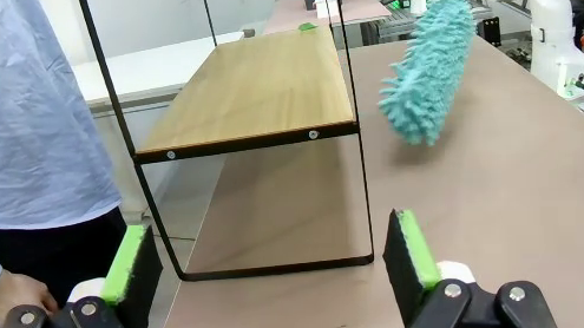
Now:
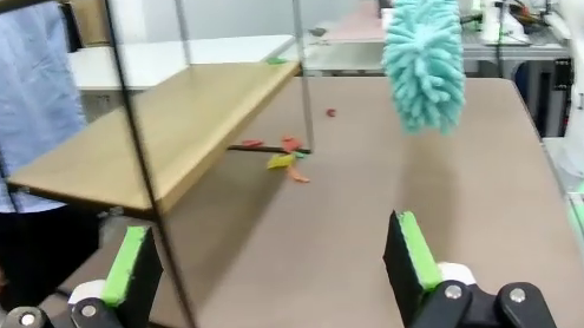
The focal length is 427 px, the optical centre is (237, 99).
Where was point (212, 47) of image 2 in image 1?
[166, 53]
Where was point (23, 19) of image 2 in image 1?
[33, 15]
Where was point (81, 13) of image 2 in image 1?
hidden
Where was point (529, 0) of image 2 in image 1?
out of view
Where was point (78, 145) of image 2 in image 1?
[188, 111]
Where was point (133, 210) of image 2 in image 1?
[333, 130]
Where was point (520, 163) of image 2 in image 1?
[518, 84]
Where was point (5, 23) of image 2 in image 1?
[26, 16]
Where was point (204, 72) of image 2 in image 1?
[243, 45]
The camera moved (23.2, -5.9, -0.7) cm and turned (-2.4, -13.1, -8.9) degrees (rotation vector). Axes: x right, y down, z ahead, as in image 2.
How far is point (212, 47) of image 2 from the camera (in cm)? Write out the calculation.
Same point in image 1: (166, 53)
Lens distortion: small
Without the rotation = (166, 53) rotated by (2.4, 13.1, 8.9) degrees = (273, 32)
Parallax in x = 273 − 212 = 61 px
Pixels from centre = 273 − 237 = 36 px
Depth = (focal length × move right − pixels from centre × move ahead) ÷ parallax = (427 × 23.2 − 36 × (-0.7)) ÷ 61 = (9906.4 − (-25.2)) ÷ 61 = 9931.6 ÷ 61 = 162.8 cm
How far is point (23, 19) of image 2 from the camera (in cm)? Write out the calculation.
Same point in image 1: (33, 15)
Lens distortion: too large to triangulate
Estimated depth ≈ 67.2 cm
